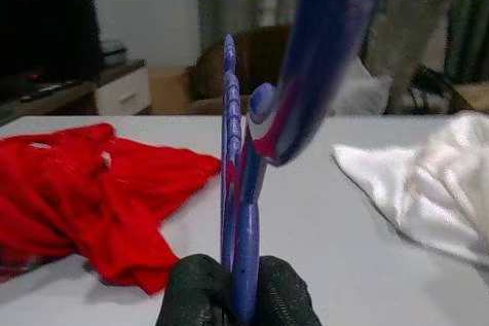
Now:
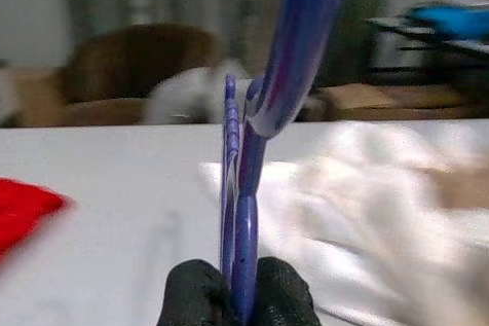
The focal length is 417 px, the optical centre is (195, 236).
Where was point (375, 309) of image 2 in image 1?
[461, 243]
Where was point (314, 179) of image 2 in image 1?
[421, 157]
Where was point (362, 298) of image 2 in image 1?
[450, 236]
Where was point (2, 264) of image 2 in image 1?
[187, 202]
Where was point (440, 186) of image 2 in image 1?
out of view
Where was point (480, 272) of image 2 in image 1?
out of view
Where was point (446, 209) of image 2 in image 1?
out of view
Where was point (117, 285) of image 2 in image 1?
[268, 219]
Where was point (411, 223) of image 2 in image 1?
out of view
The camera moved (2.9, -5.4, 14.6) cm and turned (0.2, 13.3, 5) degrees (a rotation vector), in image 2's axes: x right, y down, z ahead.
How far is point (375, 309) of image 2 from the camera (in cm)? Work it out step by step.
Match in image 1: (461, 243)
Lens distortion: small
Corrected for the turn = (461, 243) rotated by (-0.2, -13.3, -5) degrees = (340, 227)
Parallax in y = 227 - 309 = -82 px
Pixels from centre = 227 - 236 = -9 px
Depth = (focal length · move down - pixels from centre · move ahead) / parallax = (417 · (-5.4) - (-9) · 14.6) / (-82) = (-2251.8 - (-131.4)) / (-82) = -2120.4 / (-82) = 25.9 cm
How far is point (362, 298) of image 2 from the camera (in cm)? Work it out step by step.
Match in image 1: (450, 236)
Lens distortion: small
Corrected for the turn = (450, 236) rotated by (-0.2, -13.3, -5) degrees = (331, 221)
Parallax in y = 221 - 298 = -77 px
Pixels from centre = 221 - 236 = -15 px
Depth = (focal length · move down - pixels from centre · move ahead) / parallax = (417 · (-5.4) - (-15) · 14.6) / (-77) = (-2251.8 - (-219)) / (-77) = -2032.8 / (-77) = 26.4 cm
